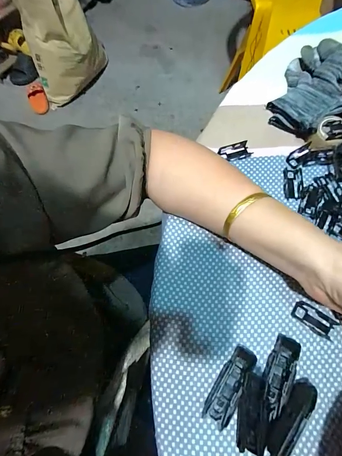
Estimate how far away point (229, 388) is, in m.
0.233
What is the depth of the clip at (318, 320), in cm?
26.1
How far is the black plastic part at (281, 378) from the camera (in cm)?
23.9
